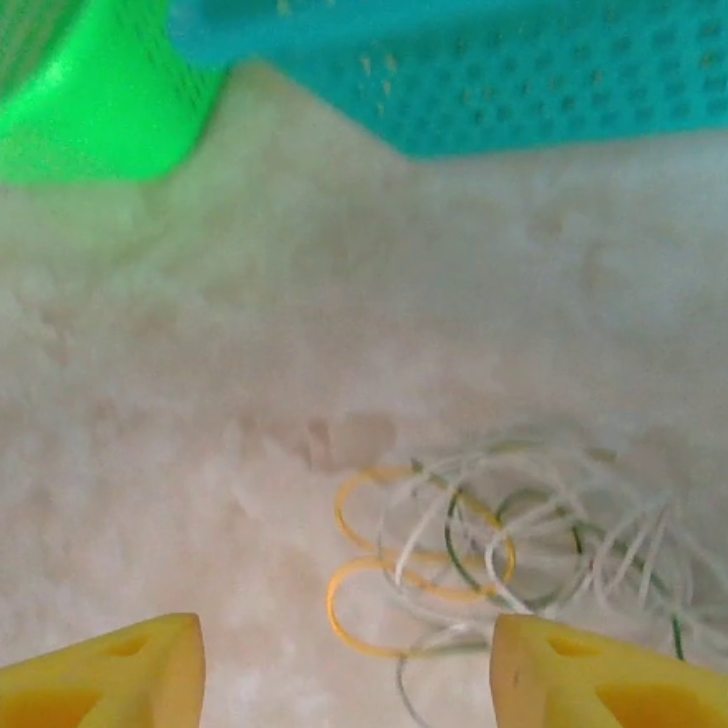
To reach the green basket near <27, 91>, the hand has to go left.
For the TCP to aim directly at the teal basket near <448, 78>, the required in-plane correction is 3.3 cm to the right and 7.6 cm up.
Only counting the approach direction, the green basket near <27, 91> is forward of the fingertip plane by 23.2 cm.
